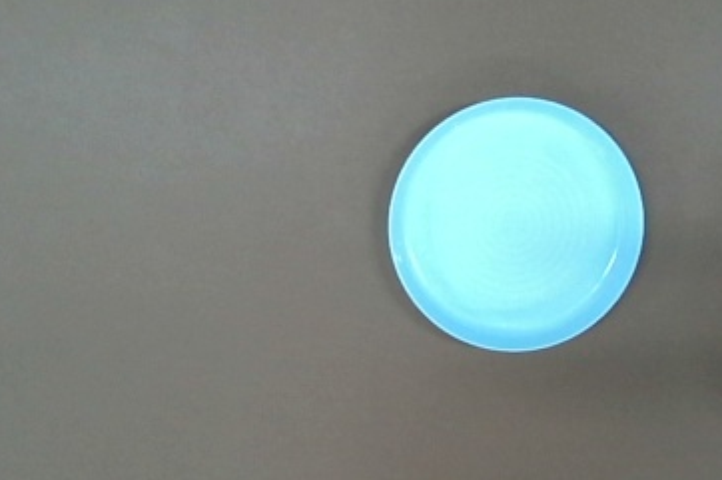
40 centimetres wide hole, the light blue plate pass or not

yes

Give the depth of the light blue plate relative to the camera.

58 centimetres

